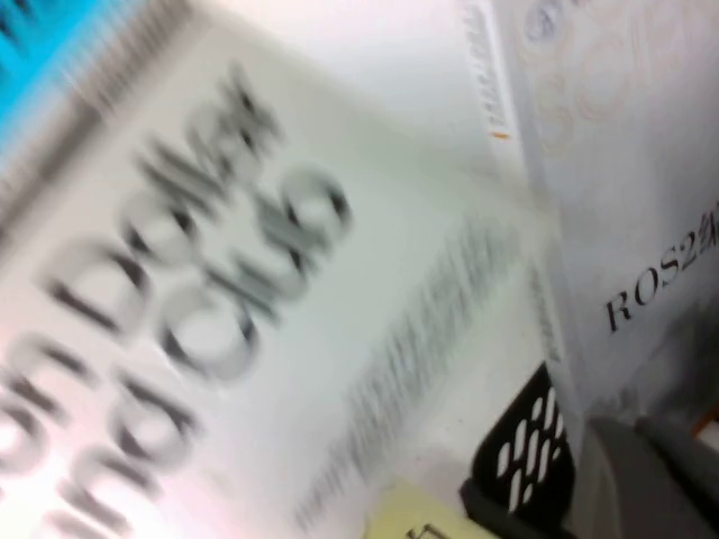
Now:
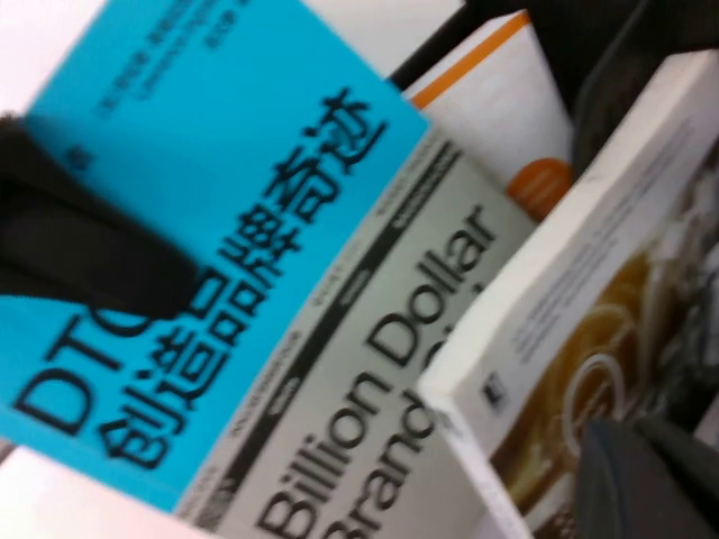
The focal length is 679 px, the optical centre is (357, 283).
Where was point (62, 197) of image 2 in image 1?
out of view
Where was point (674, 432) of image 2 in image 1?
on the gripper
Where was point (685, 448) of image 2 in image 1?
on the gripper
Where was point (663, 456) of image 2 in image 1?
on the gripper
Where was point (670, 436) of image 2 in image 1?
on the gripper
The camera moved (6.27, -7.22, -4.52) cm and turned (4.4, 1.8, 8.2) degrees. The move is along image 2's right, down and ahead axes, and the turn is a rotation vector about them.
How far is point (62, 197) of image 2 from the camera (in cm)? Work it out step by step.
Same point in image 1: out of view, so can't triangulate
Estimated depth ≈ 19.7 cm
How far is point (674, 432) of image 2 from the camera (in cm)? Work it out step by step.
Same point in image 1: it moves with the camera, so can't triangulate
Estimated depth ≈ 10.7 cm
